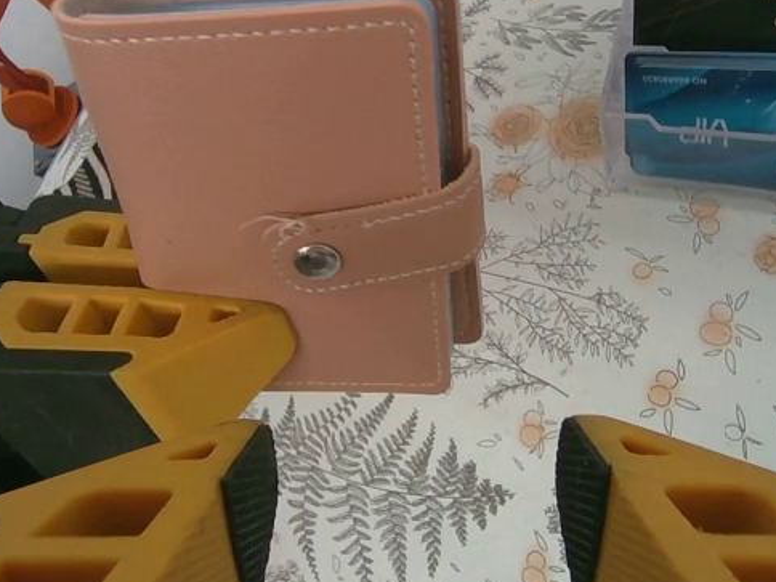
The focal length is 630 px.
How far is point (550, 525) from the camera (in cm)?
27.8
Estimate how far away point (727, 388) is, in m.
0.27
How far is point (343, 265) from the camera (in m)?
0.14
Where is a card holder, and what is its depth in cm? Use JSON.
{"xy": [276, 173], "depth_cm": 12.5}
